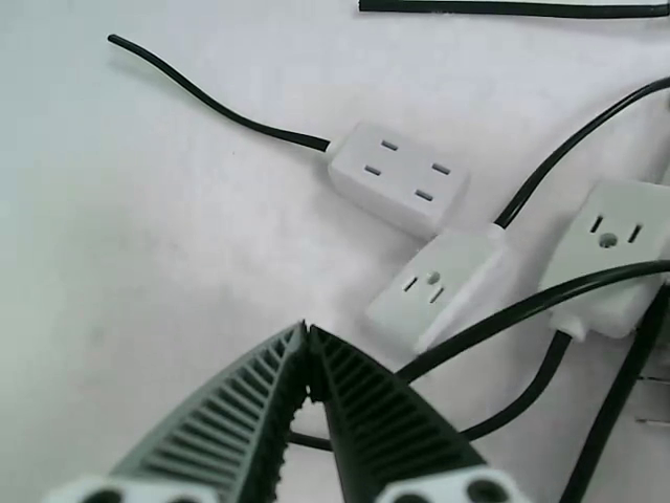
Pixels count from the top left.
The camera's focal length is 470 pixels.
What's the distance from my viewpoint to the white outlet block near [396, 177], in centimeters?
Around 15.5 centimeters
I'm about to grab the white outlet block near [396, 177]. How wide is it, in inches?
Around 1.1 inches
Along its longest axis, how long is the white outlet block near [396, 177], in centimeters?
Around 4.6 centimeters
